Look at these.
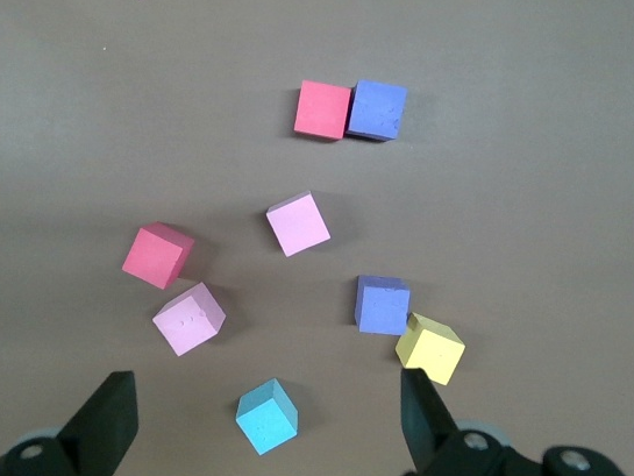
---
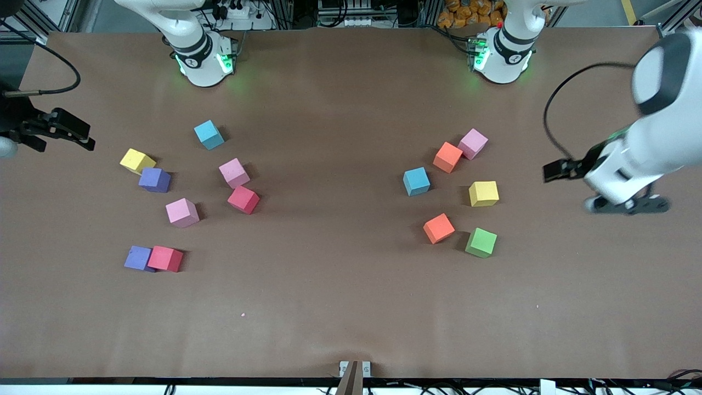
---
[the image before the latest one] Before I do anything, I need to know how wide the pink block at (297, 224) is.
My estimate is 61 mm.
